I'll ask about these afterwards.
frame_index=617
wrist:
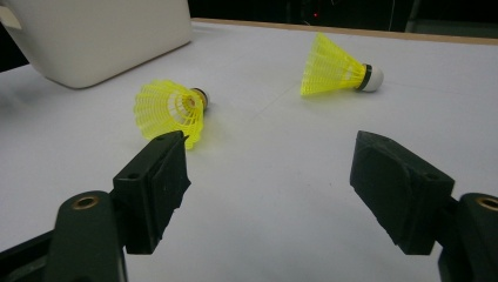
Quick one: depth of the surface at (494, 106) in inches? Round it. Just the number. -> 9
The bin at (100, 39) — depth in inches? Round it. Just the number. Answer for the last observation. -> 13
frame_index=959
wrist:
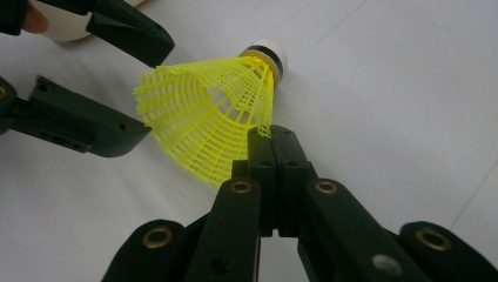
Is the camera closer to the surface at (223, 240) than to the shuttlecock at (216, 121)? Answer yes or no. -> Yes
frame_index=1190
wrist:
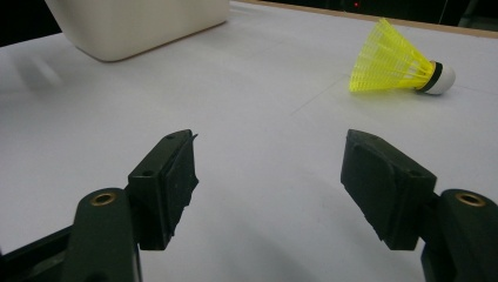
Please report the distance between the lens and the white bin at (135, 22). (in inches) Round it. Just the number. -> 13
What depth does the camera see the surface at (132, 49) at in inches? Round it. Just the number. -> 14
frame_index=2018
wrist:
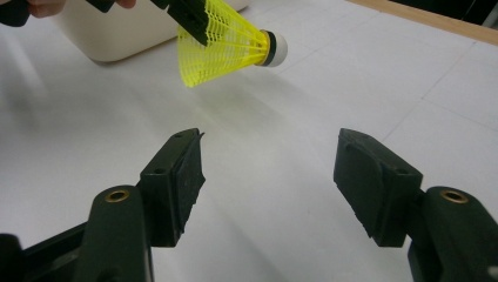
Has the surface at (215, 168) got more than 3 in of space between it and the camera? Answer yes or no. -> Yes
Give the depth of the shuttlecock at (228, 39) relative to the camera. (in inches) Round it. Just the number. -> 7
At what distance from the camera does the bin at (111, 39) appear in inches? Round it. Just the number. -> 10
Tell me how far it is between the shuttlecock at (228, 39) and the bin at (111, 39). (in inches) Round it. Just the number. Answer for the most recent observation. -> 6
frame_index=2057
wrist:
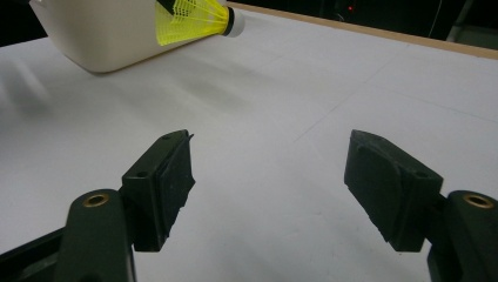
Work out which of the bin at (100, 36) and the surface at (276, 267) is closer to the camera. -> surface at (276, 267)
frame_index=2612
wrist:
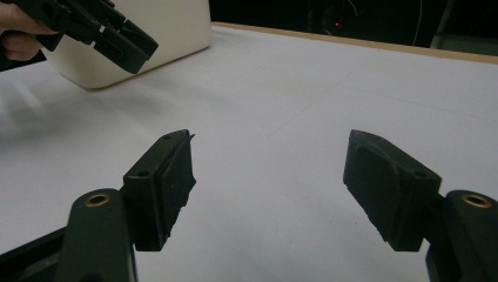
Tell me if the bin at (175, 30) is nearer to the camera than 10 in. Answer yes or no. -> No
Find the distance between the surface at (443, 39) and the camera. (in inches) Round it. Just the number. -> 50
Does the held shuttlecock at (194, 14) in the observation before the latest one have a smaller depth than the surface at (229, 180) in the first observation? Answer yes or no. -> No
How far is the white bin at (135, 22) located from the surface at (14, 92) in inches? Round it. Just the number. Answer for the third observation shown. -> 6
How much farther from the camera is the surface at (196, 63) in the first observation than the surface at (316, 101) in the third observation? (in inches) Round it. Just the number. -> 6
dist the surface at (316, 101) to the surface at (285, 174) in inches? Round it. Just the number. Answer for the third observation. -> 4
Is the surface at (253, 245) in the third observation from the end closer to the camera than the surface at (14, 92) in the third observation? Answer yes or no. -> Yes
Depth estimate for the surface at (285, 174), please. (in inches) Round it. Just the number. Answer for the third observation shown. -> 7
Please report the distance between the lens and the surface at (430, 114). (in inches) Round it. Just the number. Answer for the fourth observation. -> 9
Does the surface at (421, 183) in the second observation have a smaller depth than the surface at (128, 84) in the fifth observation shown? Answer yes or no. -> Yes
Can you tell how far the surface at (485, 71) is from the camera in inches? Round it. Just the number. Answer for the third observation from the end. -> 10
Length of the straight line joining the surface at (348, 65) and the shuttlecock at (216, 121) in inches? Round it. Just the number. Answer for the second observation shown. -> 4
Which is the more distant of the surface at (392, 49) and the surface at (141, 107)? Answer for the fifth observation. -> surface at (392, 49)
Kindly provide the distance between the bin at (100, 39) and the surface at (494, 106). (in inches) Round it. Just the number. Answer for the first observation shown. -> 18
